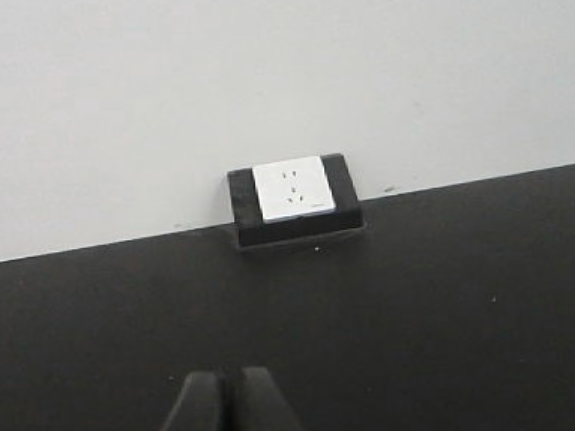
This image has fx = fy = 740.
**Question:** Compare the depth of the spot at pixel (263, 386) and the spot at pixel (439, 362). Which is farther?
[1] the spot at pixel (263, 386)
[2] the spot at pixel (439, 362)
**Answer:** 2

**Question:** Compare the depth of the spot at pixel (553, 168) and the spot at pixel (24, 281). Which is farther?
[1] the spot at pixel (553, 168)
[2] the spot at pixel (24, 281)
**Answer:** 1

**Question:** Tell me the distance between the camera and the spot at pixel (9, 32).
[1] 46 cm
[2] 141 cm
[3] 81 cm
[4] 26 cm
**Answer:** 3

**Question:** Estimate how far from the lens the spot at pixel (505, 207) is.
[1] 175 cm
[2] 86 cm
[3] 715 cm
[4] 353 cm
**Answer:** 2

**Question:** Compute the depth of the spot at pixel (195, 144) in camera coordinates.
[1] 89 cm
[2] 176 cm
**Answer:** 1

